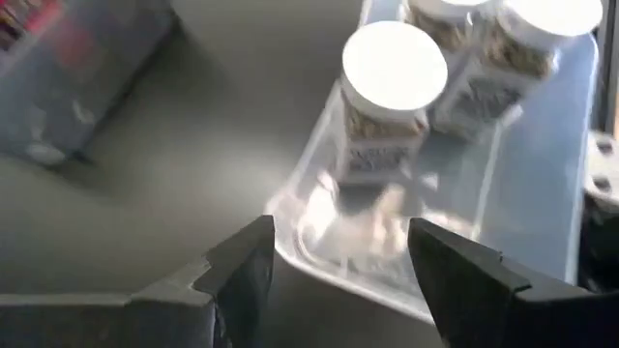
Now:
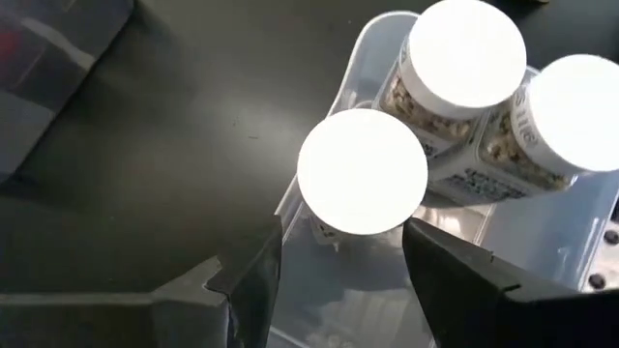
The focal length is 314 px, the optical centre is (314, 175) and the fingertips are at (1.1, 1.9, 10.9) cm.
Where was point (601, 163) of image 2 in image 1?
[572, 28]
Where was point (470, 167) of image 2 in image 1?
[473, 77]
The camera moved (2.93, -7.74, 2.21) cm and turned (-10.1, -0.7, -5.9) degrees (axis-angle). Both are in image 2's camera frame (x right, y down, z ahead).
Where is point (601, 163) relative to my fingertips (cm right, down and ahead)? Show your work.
In image 1: (572, 28)
Lens distortion: small
With the camera's turn undone = (572, 28) rotated by (10.1, 0.7, 5.9) degrees = (623, -16)
Disparity in y = -16 − 163 = -179 px
Pixels from centre = -16 − 175 = -191 px
Depth = (focal length × move down − pixels from centre × move ahead) / disparity = (314 × (-7.74) − (-191) × 2.21) / (-179) = (-2430.36 − (-422.11)) / (-179) = -2008.25 / (-179) = 11.2 cm
Right of the camera ≈ 10.4 cm
Down from the camera ≈ -0.4 cm
Offset = (right, down, depth) − fingertips = (10.4, -0.4, 11.2) − (1.1, 1.9, 10.9) = (9.3, -2.3, 0.3) cm
Between the fingers? no
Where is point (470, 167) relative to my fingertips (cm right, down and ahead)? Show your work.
In image 1: (473, 77)
Lens distortion: small
With the camera's turn undone = (473, 77) rotated by (10.1, 0.7, 5.9) degrees = (502, 30)
Disparity in y = 30 − 167 = -137 px
Pixels from centre = 30 − 175 = -145 px
Depth = (focal length × move down − pixels from centre × move ahead) / disparity = (314 × (-7.74) − (-145) × 2.21) / (-137) = (-2430.36 − (-320.45)) / (-137) = -2109.91 / (-137) = 15.4 cm
Right of the camera = (x − centre x) × depth / focal length = (470 − 314) × 15.4 / 314 = 7.7 cm
Down from the camera = (y − centre y) × depth / focal length = (167 − 175) × 15.4 / 314 = -0.4 cm
Offset = (right, down, depth) − fingertips = (7.7, -0.4, 15.4) − (1.1, 1.9, 10.9) = (6.6, -2.3, 4.5) cm
Between the fingers? no
